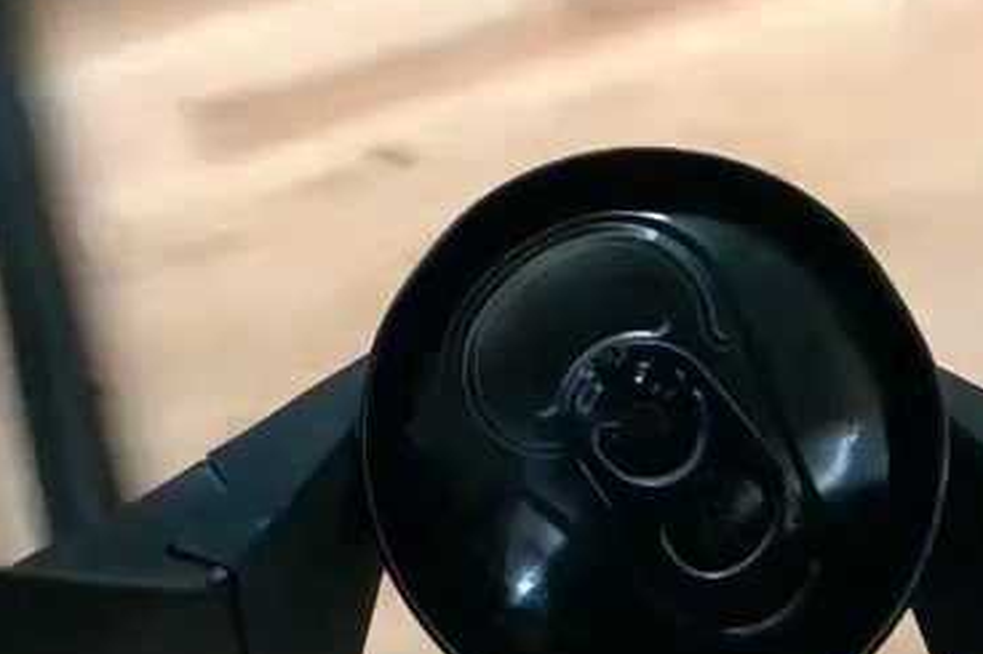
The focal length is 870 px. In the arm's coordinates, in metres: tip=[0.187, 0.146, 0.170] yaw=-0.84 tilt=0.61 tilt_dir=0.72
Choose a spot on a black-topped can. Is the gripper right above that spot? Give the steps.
Black-topped can: pixel (650, 428)
Going straight down, the gripper lands at: (633, 392)
Gap right in the image ≈ -0.001 m
Gap up in the image ≈ -0.006 m
Image right, in the arm's axes = (cos(yaw), sin(yaw)) = (cos(-0.84), sin(-0.84)) = (0.667, -0.745)
Image up, in the arm's axes = (-sin(yaw), cos(yaw)) = (0.745, 0.667)
Move = gap right * image right + gap up * image up = -0.001 * (0.667, -0.745) + (-0.006) * (0.745, 0.667) = (-0.005, -0.003) m
New position = tip + move = (0.187, 0.146) + (-0.005, -0.003) = (0.182, 0.143) m
Distance to move = sqrt((-0.005)^2 + (-0.003)^2) = 0.006 m
Lined up (within 0.02 m)? 0.006 < 0.02, so yes
